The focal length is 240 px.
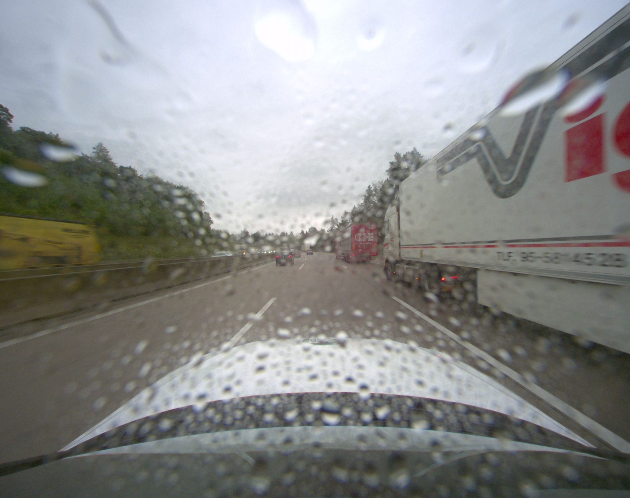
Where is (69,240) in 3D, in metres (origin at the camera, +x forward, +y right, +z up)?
(17.68, -17.87, 0.62)

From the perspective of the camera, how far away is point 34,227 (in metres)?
15.6

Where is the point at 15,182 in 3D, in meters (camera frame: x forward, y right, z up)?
(37.61, -46.40, 10.25)

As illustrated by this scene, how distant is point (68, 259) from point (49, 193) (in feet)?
144

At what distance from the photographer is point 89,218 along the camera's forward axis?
37686 mm

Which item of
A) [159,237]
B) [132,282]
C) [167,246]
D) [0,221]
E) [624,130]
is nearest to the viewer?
[624,130]

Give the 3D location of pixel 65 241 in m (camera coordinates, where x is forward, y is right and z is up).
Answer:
(17.37, -17.86, 0.54)

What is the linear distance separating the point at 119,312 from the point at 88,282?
182 centimetres

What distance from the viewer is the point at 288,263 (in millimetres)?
22012

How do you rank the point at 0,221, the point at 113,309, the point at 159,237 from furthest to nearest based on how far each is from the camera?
the point at 159,237 → the point at 0,221 → the point at 113,309

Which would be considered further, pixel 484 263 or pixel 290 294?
pixel 290 294

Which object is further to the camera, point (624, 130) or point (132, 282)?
point (132, 282)

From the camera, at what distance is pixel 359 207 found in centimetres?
2215

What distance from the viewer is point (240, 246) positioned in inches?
2836

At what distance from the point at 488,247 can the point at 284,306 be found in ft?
16.0

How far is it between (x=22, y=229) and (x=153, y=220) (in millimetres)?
41772

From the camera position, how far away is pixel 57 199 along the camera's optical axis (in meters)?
47.2

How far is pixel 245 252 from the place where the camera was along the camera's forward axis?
72090 millimetres

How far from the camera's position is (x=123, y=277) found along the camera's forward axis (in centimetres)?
827

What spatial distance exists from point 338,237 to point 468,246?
1729 cm

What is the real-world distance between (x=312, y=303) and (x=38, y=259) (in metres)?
19.9

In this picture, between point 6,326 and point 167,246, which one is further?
point 167,246

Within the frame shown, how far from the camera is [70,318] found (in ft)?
19.2
